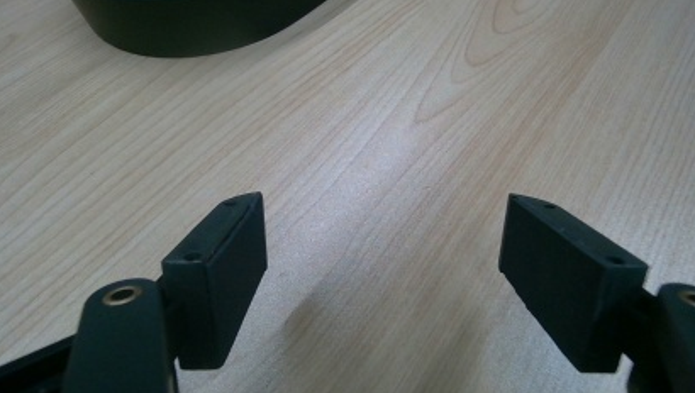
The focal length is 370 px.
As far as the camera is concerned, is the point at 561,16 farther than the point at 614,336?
Yes

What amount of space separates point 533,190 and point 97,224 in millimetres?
165

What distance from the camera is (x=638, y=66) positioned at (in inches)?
6.61

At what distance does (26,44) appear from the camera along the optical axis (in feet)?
0.67

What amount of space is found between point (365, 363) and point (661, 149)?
14.1 centimetres

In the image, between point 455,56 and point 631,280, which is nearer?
point 631,280

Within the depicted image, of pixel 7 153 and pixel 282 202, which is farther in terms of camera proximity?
pixel 7 153

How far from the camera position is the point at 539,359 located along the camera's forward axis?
106mm

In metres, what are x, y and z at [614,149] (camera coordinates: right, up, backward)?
(0.106, 0.018, -0.144)

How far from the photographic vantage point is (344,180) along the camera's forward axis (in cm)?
14.4

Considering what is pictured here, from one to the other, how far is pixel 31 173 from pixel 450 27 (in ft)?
0.68

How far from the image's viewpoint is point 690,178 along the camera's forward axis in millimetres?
135

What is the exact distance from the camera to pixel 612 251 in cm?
6.8

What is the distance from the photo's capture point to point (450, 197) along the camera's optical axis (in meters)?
0.14

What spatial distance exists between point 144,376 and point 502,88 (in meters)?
0.17

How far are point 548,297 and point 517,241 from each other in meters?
0.01

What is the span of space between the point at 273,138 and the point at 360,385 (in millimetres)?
101

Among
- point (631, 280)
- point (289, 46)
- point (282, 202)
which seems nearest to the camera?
point (631, 280)

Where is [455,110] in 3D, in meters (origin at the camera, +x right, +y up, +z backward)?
(0.047, 0.037, -0.160)

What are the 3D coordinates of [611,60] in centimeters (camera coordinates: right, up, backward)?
(12.4, 6.4, -17.2)

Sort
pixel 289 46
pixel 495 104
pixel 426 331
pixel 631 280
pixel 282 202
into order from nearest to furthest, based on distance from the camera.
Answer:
pixel 631 280
pixel 426 331
pixel 282 202
pixel 495 104
pixel 289 46

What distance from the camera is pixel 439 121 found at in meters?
0.16

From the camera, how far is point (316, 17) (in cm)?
20.3
